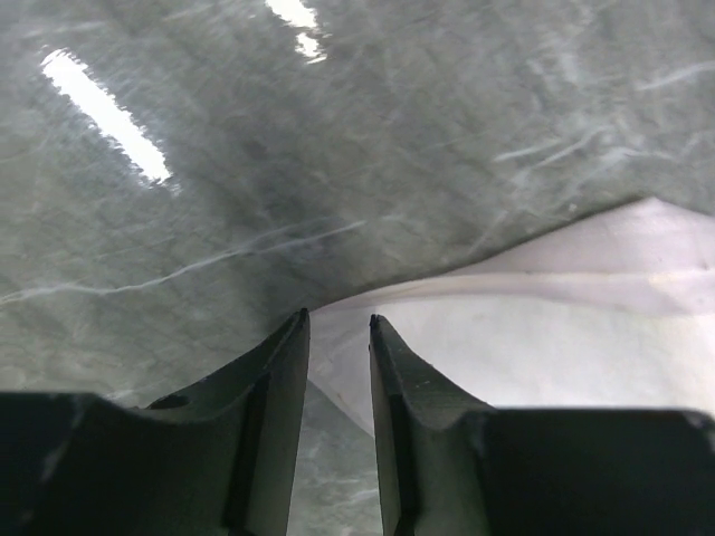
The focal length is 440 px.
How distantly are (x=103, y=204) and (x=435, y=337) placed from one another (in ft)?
0.40

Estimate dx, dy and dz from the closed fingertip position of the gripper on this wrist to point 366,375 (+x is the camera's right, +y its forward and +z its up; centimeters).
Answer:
(1.0, 2.2, -2.3)

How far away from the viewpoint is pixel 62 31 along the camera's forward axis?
0.345 ft

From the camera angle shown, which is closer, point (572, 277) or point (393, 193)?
point (393, 193)

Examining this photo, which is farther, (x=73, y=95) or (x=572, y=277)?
(x=572, y=277)

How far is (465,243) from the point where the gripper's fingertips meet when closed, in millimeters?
53

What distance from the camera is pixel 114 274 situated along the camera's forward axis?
0.13 metres

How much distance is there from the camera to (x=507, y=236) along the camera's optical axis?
16.0 cm

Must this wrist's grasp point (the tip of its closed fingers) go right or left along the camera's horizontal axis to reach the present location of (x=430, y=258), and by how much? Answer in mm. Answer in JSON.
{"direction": "right", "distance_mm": 32}

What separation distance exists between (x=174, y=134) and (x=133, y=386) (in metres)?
0.09

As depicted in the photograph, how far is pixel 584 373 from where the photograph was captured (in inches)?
7.90

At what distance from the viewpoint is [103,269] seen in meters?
0.13

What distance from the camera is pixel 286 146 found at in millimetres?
129

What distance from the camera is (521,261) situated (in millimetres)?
166

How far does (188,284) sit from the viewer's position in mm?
139

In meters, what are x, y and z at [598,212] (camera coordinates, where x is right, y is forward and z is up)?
(0.092, 0.165, 0.022)

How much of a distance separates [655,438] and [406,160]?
0.384 feet

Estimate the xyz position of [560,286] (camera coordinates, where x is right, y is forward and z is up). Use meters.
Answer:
(0.082, 0.176, -0.006)

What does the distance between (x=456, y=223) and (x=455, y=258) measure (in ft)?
0.04

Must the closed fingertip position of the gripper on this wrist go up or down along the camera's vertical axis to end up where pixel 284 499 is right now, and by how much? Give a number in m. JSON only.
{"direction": "down", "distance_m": 0.037}

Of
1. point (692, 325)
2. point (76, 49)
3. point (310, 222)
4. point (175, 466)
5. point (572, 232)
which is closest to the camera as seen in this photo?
point (175, 466)

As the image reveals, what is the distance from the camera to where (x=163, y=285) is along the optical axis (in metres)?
0.14

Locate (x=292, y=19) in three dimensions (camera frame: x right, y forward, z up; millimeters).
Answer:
(-17, 115, 67)

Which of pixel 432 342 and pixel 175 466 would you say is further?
pixel 432 342

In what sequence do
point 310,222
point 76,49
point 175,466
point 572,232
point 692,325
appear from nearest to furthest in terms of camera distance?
1. point 175,466
2. point 76,49
3. point 310,222
4. point 572,232
5. point 692,325

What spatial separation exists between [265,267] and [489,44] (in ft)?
0.32

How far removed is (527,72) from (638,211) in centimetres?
7.6
